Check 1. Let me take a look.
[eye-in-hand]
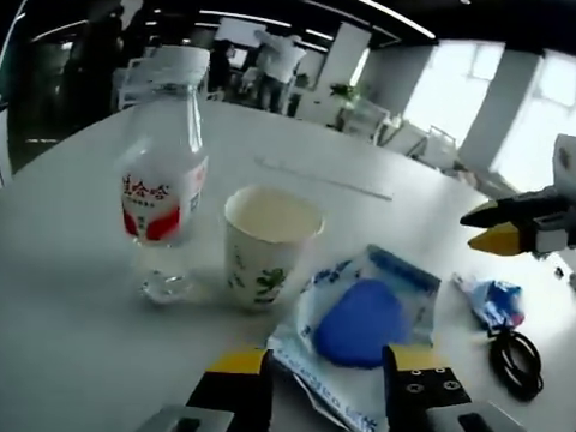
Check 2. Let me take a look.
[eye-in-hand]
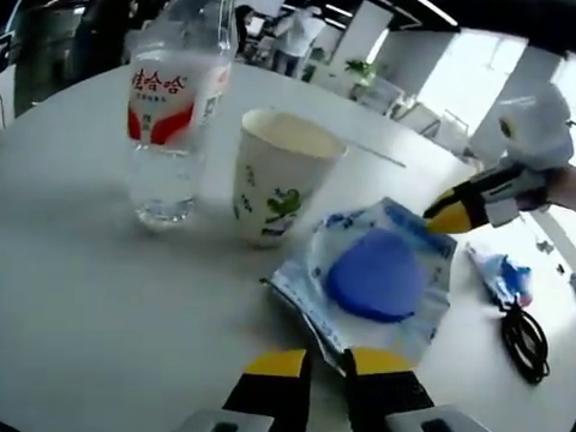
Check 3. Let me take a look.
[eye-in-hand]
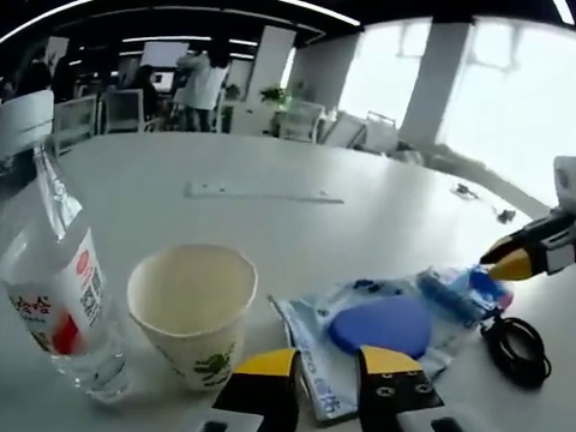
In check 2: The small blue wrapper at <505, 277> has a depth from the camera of 26 cm.
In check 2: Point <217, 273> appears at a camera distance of 15 cm.
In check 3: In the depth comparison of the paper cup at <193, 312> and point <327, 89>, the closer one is the paper cup at <193, 312>.
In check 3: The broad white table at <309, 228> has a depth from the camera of 37 cm.
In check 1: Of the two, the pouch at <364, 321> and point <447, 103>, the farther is point <447, 103>.
